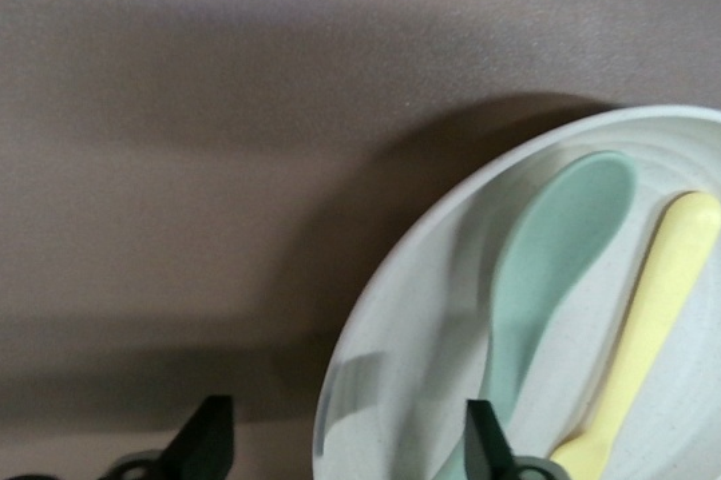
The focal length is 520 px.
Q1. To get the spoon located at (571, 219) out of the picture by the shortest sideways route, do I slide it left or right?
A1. right

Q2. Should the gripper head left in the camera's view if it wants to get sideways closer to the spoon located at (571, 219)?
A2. no

